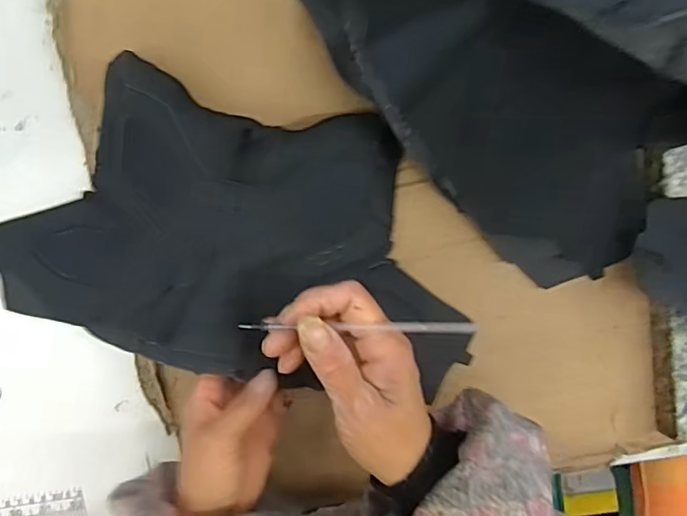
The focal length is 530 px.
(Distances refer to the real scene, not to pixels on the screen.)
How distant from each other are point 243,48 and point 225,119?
0.091 meters

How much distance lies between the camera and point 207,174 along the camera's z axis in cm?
33.7

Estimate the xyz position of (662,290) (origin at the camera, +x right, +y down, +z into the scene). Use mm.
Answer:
(227, 24, 419)

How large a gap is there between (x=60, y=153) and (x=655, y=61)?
365 millimetres

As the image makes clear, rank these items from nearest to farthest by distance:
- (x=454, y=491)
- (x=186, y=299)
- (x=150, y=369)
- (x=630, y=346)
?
1. (x=454, y=491)
2. (x=186, y=299)
3. (x=150, y=369)
4. (x=630, y=346)

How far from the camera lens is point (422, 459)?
283mm

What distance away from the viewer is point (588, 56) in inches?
12.39

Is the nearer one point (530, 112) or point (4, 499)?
point (530, 112)

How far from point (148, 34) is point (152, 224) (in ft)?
0.468

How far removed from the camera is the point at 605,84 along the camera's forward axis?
32.9cm

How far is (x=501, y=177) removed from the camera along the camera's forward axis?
37.5cm

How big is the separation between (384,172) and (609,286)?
194mm

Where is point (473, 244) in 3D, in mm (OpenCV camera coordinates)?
(95, -10, 414)

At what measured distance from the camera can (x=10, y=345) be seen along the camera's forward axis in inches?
15.26

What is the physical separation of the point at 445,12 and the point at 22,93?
30.1cm

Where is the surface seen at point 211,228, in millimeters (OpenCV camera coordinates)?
(-88, -19, 342)

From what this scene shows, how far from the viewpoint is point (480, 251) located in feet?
1.359

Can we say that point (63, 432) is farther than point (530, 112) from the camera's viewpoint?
Yes

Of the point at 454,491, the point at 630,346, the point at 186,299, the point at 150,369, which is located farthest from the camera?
the point at 630,346

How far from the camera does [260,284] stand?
0.346m

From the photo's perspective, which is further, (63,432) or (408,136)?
(63,432)

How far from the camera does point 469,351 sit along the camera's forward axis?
417 millimetres

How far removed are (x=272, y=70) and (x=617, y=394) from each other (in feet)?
1.193
